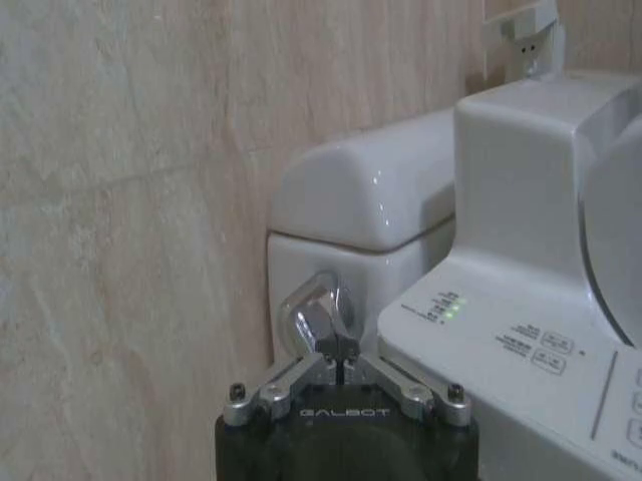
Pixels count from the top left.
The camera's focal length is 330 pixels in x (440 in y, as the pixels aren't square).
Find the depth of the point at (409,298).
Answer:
7.7in.
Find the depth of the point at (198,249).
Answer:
12.4in.
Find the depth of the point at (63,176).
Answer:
9.5in.
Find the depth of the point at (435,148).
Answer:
11.5in.
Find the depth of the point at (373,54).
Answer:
18.3in.
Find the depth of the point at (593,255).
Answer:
6.9in.
